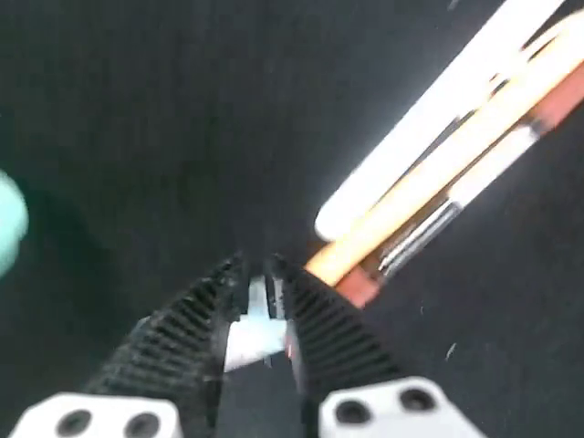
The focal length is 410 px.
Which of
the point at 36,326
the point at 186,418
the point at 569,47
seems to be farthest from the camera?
the point at 36,326

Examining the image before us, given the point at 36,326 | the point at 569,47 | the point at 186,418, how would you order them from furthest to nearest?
1. the point at 36,326
2. the point at 569,47
3. the point at 186,418

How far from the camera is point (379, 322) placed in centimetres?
16.1

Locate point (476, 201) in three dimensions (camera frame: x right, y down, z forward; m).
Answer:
(0.066, -0.004, 0.143)

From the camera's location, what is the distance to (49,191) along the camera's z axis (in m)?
0.144

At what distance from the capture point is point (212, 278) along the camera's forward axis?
116mm

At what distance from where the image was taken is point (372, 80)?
131 mm

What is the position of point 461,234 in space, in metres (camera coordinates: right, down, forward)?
(0.062, 0.008, 0.148)

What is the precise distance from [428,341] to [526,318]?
38 millimetres

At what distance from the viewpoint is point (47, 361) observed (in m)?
0.169

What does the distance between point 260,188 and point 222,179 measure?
0.014 metres

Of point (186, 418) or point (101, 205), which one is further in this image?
point (101, 205)

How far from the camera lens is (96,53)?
0.424ft

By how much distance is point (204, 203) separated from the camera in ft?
0.476

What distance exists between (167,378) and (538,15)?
14.1 cm

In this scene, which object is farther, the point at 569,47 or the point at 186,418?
the point at 569,47

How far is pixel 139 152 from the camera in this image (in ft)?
0.458

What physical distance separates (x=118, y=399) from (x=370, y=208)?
0.096 m

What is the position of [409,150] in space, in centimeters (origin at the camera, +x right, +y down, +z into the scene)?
(4.0, -2.1, 13.6)

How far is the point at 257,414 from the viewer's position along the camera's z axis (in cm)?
17.6

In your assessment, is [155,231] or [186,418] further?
[155,231]

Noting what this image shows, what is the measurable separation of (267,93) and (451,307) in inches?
4.09
